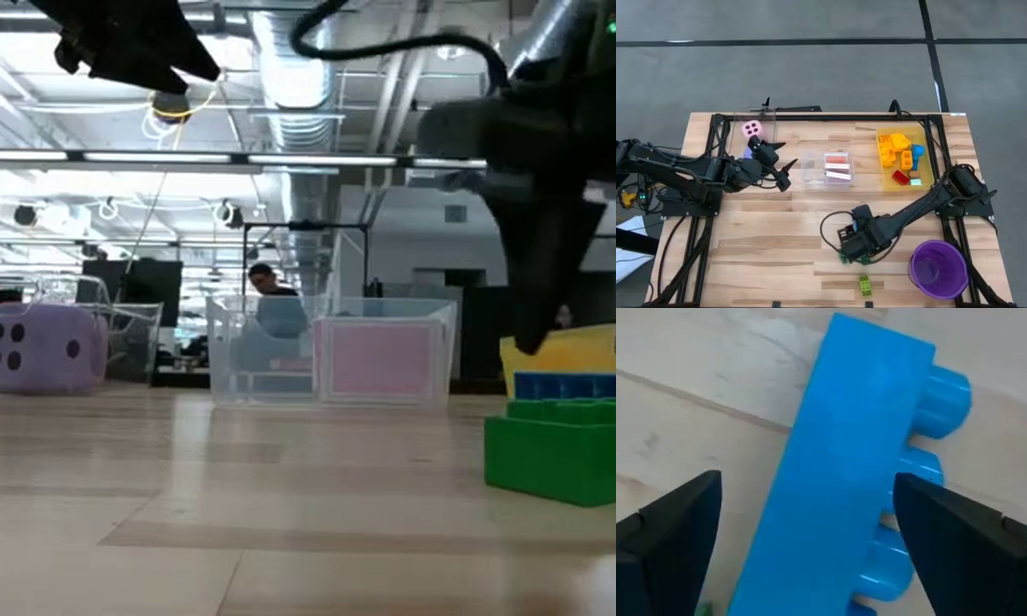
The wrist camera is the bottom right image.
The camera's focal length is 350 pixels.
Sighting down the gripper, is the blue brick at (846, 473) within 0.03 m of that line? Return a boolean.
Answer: true
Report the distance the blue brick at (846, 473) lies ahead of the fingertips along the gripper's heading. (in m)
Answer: 0.011
